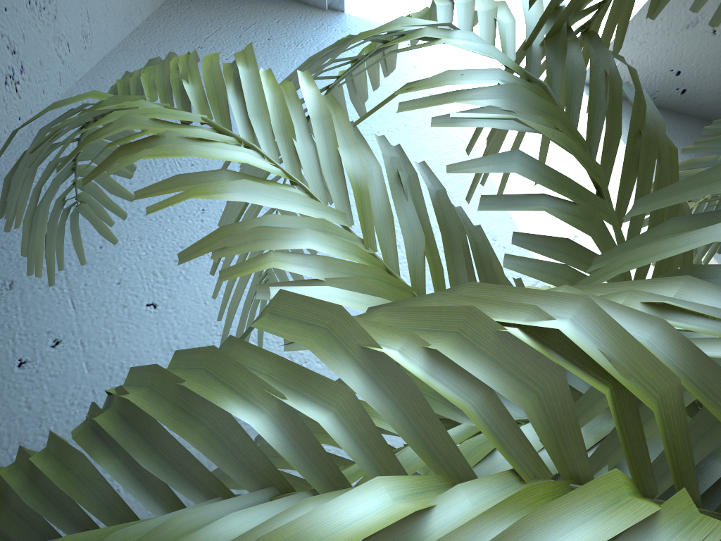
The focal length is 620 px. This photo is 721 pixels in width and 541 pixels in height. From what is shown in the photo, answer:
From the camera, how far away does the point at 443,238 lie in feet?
1.16

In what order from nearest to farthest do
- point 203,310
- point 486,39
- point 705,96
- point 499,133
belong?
1. point 486,39
2. point 499,133
3. point 203,310
4. point 705,96

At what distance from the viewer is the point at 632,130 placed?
36 cm

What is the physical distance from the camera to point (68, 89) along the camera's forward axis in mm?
1267

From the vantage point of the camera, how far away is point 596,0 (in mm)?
1769

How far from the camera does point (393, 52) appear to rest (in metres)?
0.36

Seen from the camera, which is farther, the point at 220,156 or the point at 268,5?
the point at 268,5

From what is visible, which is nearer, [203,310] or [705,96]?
[203,310]

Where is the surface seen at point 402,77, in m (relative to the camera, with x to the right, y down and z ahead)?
(0.10, -0.48, 1.55)

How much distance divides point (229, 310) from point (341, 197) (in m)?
0.44

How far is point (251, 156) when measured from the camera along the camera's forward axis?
1.12 ft

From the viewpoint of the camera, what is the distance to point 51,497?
0.18 meters

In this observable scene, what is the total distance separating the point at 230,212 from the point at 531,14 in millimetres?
349

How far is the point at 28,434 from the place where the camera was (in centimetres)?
79

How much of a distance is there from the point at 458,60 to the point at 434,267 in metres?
1.44

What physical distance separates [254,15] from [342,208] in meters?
1.43

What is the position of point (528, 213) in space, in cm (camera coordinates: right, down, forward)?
(34, -12, 128)

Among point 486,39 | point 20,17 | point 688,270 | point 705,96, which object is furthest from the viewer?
point 705,96

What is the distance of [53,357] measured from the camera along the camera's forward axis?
87cm

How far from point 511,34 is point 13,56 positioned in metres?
1.00

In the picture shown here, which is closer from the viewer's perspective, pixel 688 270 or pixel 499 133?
pixel 688 270

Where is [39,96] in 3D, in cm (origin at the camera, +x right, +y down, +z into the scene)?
(-61, -33, 118)

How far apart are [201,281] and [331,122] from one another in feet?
2.30
